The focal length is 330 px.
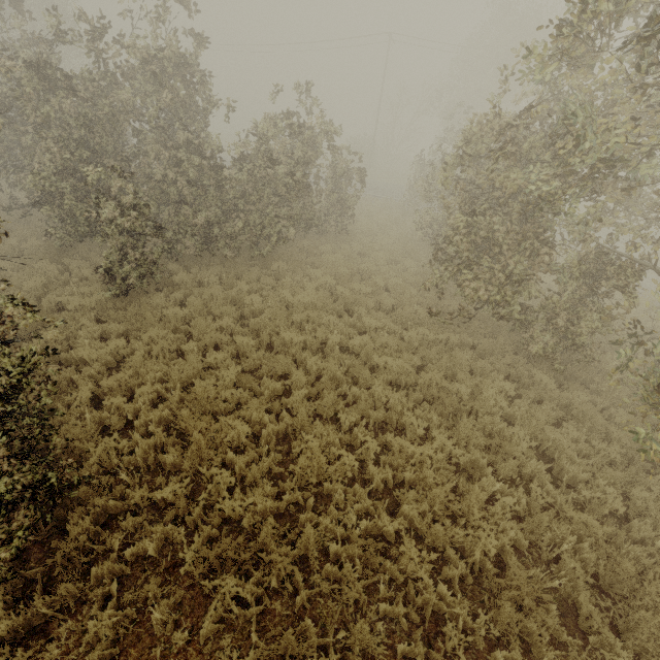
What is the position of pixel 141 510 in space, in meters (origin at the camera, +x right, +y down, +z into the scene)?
(-2.78, 2.67, 4.87)

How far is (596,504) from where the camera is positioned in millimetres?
5422

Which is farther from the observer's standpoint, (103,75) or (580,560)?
(103,75)

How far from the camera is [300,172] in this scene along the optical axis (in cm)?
1079

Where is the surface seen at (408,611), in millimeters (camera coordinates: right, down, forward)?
(967, 3446, 4047)

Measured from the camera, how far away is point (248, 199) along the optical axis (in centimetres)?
1127

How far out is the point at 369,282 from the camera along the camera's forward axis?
11.7 metres

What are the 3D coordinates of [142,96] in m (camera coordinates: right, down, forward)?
(-5.67, -7.07, 9.99)

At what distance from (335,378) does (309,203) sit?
308 inches

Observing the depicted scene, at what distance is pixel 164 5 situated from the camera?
30.9ft

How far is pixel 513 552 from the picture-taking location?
455 cm

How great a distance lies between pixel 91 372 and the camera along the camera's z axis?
6.82 m

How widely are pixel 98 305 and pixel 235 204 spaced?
5.56 meters

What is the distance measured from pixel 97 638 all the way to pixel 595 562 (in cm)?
634

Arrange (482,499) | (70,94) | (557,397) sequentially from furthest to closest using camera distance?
(70,94), (557,397), (482,499)

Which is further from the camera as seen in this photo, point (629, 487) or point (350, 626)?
point (629, 487)

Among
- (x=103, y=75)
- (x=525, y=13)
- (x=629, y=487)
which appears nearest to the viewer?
(x=629, y=487)

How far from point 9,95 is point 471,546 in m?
17.1

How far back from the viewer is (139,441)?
208 inches

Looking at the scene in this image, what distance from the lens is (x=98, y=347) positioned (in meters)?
7.52

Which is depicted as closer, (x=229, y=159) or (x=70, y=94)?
(x=70, y=94)

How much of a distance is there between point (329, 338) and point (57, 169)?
8.81 metres
